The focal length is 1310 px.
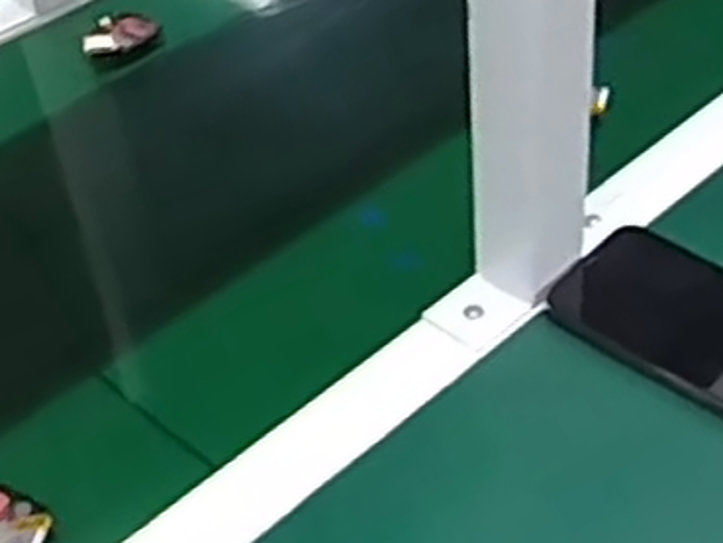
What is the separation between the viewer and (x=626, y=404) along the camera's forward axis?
22.90 inches

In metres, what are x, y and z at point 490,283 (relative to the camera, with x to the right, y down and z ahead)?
(0.064, 0.006, 0.642)

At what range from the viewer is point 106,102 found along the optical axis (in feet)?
3.086

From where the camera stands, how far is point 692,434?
56.9 cm

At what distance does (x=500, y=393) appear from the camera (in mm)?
582

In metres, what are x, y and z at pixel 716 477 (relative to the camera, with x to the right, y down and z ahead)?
(0.151, 0.087, 0.550)

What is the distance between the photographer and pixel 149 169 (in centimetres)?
98.0

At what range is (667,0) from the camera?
1547mm

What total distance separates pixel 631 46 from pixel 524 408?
43.66 inches

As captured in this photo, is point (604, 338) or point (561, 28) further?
point (604, 338)

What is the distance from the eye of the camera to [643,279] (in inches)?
25.38

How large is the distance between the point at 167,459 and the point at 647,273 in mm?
250

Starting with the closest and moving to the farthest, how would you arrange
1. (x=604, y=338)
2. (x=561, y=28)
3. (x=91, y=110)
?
1. (x=561, y=28)
2. (x=604, y=338)
3. (x=91, y=110)

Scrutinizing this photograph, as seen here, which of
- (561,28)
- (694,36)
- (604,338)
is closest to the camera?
(561,28)

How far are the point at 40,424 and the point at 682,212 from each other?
1.132ft

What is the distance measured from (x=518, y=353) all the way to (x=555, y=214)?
6.8cm

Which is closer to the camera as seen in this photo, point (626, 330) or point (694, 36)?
point (626, 330)

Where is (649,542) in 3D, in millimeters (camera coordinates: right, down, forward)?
(118, 111, 531)

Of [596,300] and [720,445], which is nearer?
[720,445]

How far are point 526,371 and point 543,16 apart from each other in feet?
0.530

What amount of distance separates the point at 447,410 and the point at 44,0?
0.455 metres

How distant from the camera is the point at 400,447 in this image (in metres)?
0.560

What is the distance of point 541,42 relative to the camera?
0.551 meters
